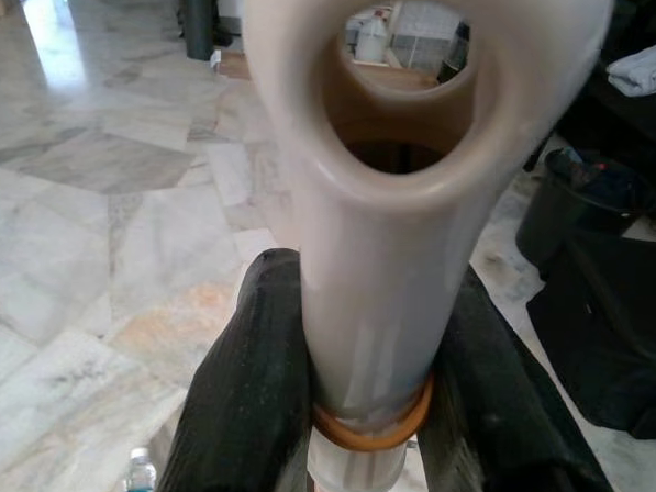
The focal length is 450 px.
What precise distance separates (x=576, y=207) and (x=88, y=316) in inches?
45.29

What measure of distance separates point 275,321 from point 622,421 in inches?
42.49

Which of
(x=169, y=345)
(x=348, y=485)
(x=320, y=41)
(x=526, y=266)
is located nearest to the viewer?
(x=320, y=41)

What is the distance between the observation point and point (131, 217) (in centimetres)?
116.9

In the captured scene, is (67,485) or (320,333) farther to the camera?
(67,485)

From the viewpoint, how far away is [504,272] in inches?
47.91

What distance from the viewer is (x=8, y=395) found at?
804 millimetres

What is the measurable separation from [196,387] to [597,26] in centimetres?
6.7

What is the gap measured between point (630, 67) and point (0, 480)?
1.643 meters

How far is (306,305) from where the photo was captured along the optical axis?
6.2 cm

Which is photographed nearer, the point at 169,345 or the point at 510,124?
the point at 510,124

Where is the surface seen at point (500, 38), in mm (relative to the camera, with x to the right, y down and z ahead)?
(19, -23, 48)

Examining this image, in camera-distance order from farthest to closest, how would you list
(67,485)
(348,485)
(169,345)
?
(169,345) → (67,485) → (348,485)

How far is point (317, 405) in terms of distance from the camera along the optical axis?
0.071 m

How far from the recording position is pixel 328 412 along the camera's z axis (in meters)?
0.070

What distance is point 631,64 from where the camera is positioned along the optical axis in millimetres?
1197

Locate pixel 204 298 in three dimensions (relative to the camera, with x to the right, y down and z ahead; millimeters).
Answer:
(-279, 118, 1014)

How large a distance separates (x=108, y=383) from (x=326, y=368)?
36.13 inches

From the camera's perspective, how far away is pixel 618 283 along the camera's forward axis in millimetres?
892

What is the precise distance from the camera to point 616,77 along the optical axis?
122.8cm

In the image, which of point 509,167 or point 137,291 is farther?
point 137,291

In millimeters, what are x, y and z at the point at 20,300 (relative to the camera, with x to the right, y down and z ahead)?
(-655, 116, 945)

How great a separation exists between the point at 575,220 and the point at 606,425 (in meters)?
0.475
